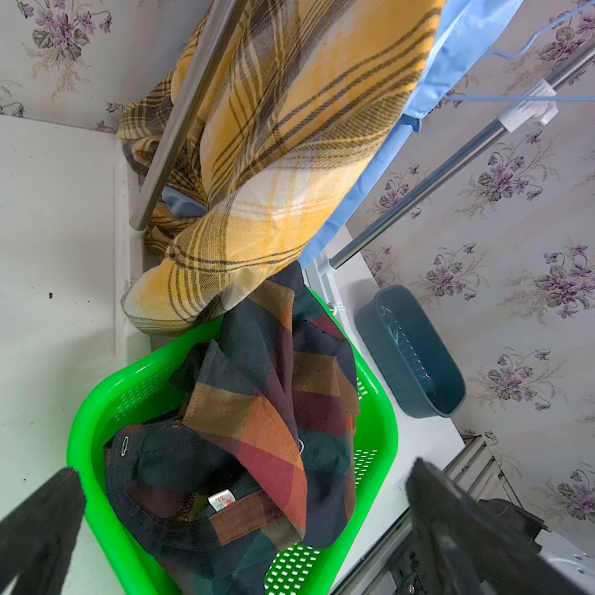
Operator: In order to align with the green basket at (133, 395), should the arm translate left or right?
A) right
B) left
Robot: B
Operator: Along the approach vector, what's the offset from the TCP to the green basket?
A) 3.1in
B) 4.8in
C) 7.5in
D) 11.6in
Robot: C
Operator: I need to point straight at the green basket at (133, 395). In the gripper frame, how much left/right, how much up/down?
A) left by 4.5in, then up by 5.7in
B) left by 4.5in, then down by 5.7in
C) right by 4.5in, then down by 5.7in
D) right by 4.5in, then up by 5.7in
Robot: B
